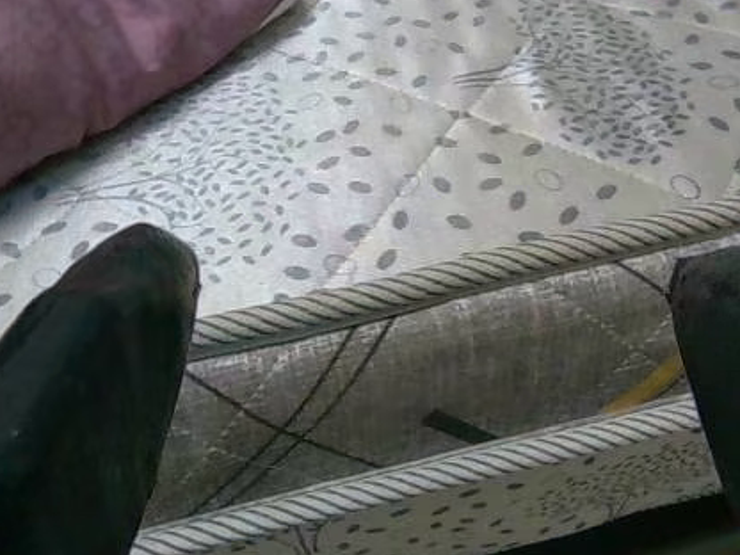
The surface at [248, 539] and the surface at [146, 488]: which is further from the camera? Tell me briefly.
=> I think the surface at [248, 539].
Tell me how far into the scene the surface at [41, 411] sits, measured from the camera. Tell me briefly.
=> About 0.061 meters from the camera.
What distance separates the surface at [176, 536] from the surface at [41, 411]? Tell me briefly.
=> It's about 0.205 meters.
